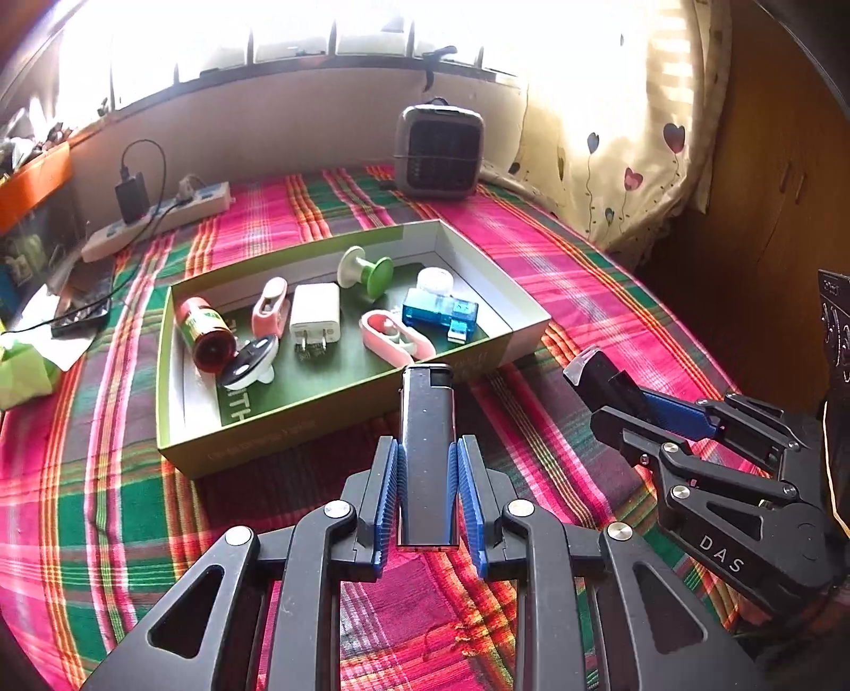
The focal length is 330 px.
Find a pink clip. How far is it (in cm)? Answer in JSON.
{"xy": [393, 342], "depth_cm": 20.3}
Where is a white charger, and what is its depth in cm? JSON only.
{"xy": [314, 315], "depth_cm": 20.0}
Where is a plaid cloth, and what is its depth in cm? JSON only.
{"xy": [402, 632], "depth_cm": 10.8}
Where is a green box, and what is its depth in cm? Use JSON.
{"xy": [211, 432], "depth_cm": 12.1}
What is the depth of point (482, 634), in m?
0.109
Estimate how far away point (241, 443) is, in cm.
13.6
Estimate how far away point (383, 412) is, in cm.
18.0
